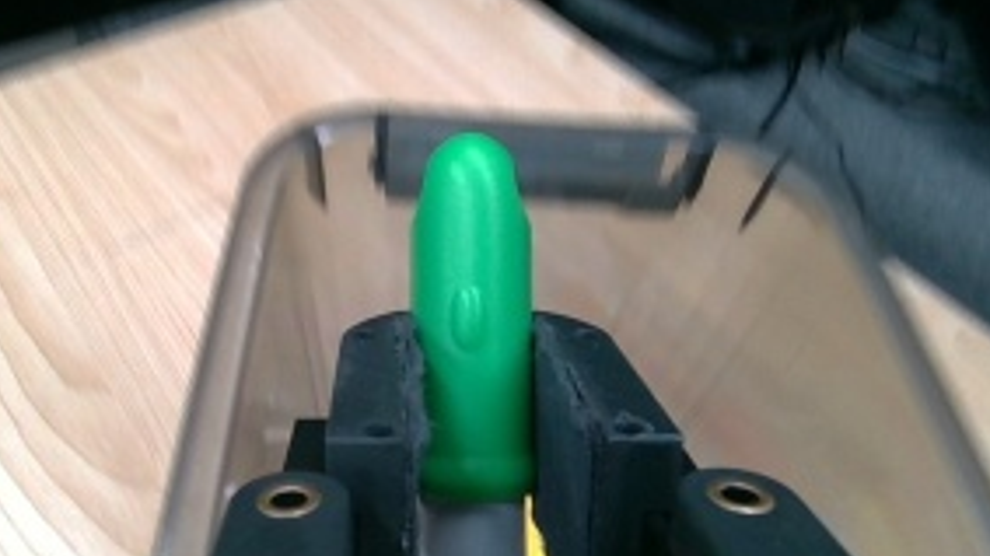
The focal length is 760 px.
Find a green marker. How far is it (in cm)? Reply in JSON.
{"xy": [474, 236], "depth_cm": 10.3}
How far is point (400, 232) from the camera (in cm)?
24.2
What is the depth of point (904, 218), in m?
1.32
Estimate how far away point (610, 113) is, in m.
0.43
